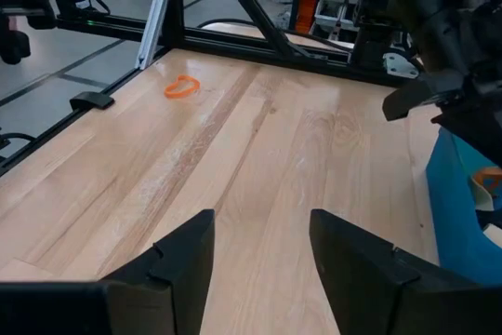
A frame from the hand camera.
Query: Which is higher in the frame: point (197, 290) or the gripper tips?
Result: the gripper tips
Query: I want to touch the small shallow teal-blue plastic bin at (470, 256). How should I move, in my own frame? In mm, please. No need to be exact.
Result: 163mm to the right, then 80mm down, then 86mm forward
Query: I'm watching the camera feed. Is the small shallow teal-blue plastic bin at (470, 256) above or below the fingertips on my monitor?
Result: below
